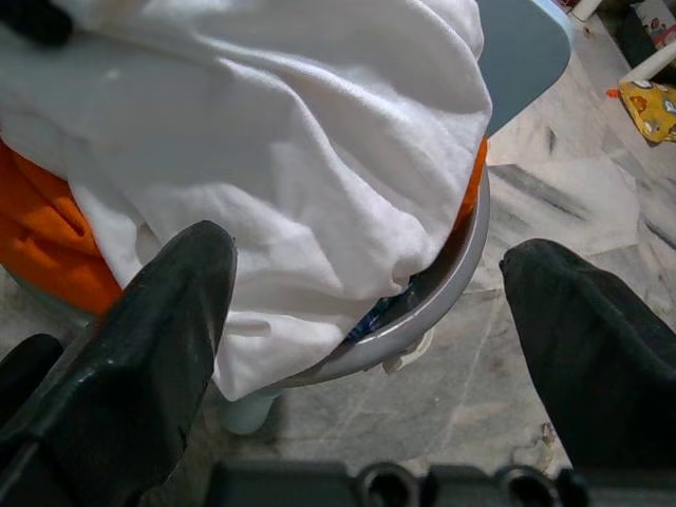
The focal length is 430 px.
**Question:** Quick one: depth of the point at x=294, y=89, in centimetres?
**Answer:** 16.6 cm.

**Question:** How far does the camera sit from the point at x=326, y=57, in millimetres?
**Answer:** 174 mm.

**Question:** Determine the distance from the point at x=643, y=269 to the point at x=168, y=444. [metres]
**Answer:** 1.448 m.

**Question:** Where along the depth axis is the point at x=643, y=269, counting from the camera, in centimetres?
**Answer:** 121.1 cm.

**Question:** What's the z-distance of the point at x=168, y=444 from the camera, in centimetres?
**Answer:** 7.1 cm.

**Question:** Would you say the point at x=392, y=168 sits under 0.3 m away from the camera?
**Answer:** Yes.

